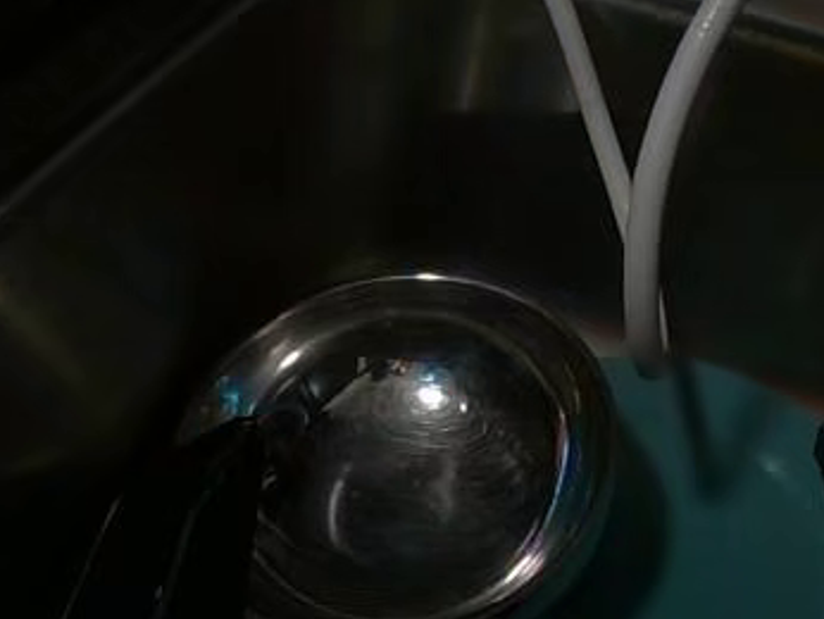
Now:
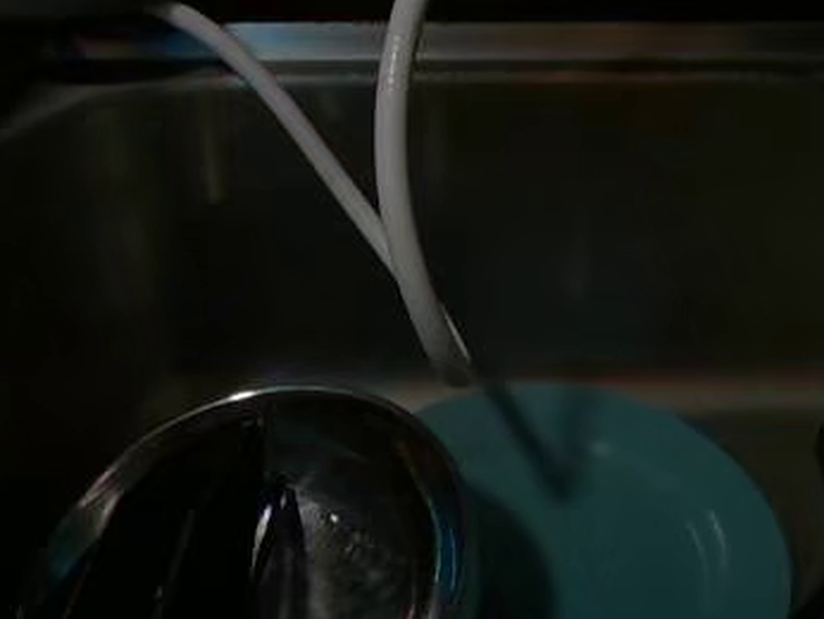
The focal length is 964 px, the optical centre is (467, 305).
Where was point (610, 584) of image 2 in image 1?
[726, 602]
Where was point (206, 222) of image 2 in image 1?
[449, 110]
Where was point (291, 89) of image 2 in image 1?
[578, 1]
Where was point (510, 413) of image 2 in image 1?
[686, 390]
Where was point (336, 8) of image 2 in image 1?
out of view
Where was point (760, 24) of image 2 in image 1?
out of view
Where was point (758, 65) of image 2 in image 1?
out of view
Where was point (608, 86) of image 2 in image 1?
out of view
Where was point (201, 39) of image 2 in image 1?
out of view
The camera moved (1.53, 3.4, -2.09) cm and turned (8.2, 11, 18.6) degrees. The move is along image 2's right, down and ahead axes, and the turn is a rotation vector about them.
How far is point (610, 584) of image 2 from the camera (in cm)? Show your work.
Match in image 1: (726, 602)
Lens distortion: small
Without the rotation = (726, 602) rotated by (-8.2, -11, -18.6) degrees = (649, 671)
Shift in y = 671 - 584 = 87 px
Pixels from centre = 671 - 305 = 366 px
Depth = (focal length * move down - pixels from centre * move ahead) / shift = (964 * 3.4 - 366 * (-2.09)) / 87 = (3277.6 - (-764.94)) / 87 = 4042.54 / 87 = 46.5 cm
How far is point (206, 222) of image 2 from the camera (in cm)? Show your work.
Match in image 1: (449, 110)
Lens distortion: small
Without the rotation = (449, 110) rotated by (-8.2, -11, -18.6) degrees = (226, 291)
Shift in y = 291 - 222 = 69 px
Pixels from centre = 291 - 305 = -14 px
Depth = (focal length * move down - pixels from centre * move ahead) / shift = (964 * 3.4 - (-14) * (-2.09)) / 69 = (3277.6 - 29.26) / 69 = 3248.34 / 69 = 47.1 cm
